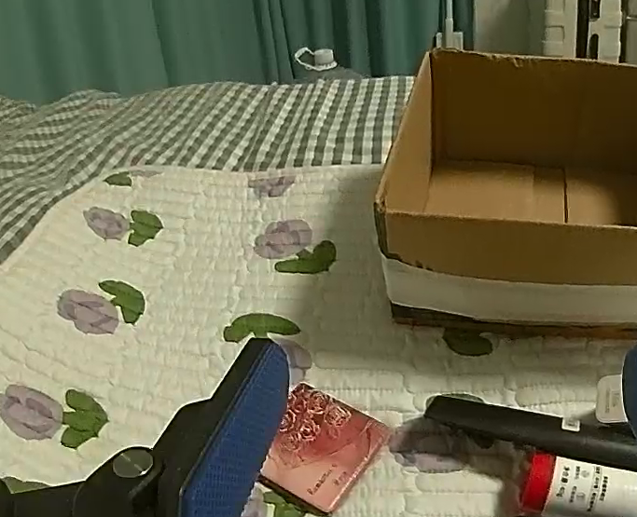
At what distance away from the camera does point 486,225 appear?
0.294m

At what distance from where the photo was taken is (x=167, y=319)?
406 mm

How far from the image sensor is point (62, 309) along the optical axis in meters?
0.383

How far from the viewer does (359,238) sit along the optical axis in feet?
1.488

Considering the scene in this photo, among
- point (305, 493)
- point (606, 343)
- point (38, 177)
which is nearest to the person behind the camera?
point (305, 493)

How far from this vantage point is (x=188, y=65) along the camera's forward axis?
179.9 cm

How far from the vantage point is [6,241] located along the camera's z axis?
1.358 feet

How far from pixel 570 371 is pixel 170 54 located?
1644mm

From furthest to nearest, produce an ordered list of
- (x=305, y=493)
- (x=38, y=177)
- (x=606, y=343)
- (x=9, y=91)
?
1. (x=9, y=91)
2. (x=38, y=177)
3. (x=606, y=343)
4. (x=305, y=493)

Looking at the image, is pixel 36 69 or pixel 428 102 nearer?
pixel 428 102

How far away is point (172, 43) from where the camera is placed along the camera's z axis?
1681mm

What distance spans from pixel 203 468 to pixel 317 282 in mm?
344

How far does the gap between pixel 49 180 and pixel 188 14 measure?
1438 millimetres

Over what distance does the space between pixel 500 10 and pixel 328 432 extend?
2.115m

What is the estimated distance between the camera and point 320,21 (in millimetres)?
2269

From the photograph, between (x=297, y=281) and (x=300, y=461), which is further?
(x=297, y=281)

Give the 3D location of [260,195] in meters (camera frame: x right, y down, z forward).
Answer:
(-0.052, -0.055, 0.509)

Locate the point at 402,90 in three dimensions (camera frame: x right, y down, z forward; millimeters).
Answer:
(91, -188, 620)

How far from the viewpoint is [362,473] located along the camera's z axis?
31.1 cm

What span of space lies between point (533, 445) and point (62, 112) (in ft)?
2.251

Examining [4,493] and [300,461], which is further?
[300,461]

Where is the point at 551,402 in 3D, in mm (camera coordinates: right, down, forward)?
(139, 92, 325)

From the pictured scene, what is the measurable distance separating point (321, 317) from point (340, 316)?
0.014m
